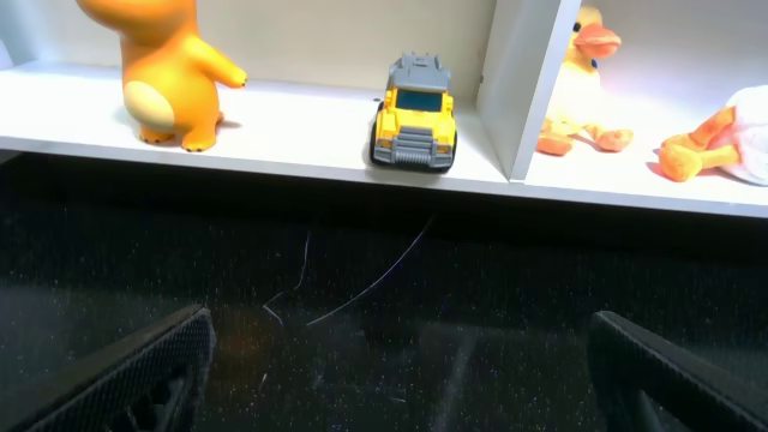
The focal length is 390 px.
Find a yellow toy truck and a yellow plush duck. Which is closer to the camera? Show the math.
Yellow toy truck: at (414, 136), depth: about 27.5 cm
Yellow plush duck: at (574, 108), depth: about 33.4 cm
Depths: 27.5 < 33.4
Closer to the camera: yellow toy truck
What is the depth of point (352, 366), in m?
0.26
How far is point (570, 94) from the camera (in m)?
0.33
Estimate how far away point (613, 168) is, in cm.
31.9
